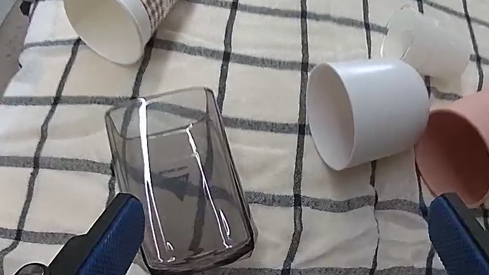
Would a person facing the camera need to reach to their left to get the white cup?
A. yes
B. no
A
After exchanging the two side halves of this picture, would the right half contain the white cup?
A. no
B. yes
A
